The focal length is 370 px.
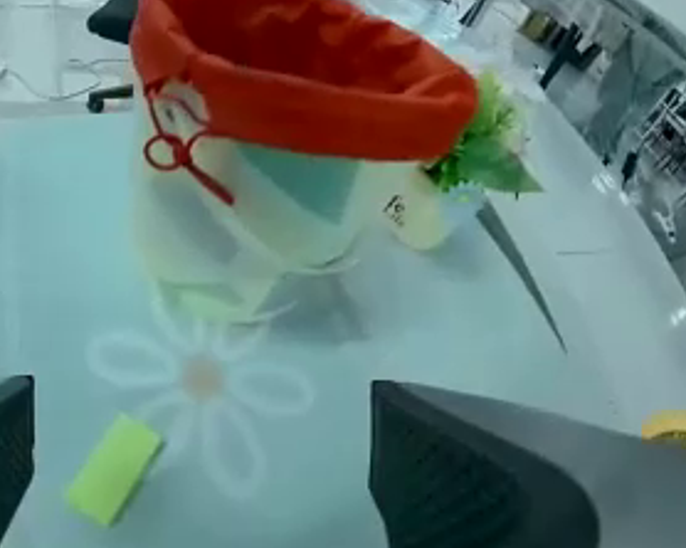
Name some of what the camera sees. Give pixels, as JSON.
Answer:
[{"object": "red container", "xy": [294, 75]}]

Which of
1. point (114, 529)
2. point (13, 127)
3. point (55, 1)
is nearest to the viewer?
point (114, 529)

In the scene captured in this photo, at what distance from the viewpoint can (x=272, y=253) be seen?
0.191 m

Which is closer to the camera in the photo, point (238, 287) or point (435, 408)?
point (435, 408)

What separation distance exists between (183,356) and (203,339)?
2.0 centimetres

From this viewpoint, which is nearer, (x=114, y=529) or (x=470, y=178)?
(x=114, y=529)

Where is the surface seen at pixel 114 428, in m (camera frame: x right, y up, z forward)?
(-0.124, -0.097, 0.185)

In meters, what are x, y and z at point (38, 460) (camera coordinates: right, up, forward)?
(-0.164, -0.121, 0.162)

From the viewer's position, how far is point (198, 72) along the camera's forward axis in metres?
0.114

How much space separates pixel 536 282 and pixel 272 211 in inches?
17.76

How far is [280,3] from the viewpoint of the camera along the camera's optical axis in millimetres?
220

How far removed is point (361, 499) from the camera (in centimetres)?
25.5

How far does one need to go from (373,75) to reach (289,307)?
188mm

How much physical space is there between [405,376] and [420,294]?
8.8 cm

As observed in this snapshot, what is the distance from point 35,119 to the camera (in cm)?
25.6

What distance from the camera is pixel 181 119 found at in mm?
127

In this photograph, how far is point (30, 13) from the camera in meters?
1.155

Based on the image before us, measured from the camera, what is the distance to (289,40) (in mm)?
243
